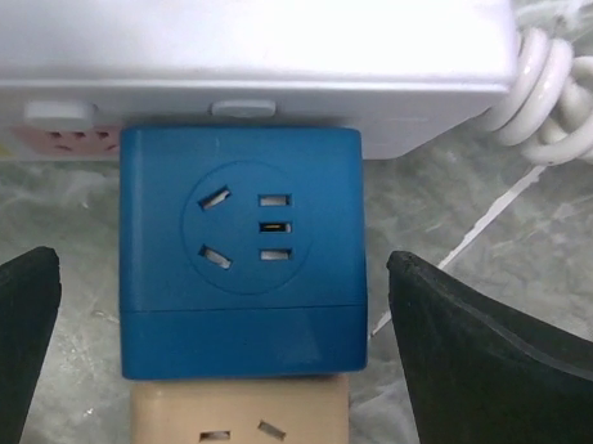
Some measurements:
**how far left or right do the fingers have to go to be in line with the blue plug
Reply in plain English.**
Close to 0.006 m right.

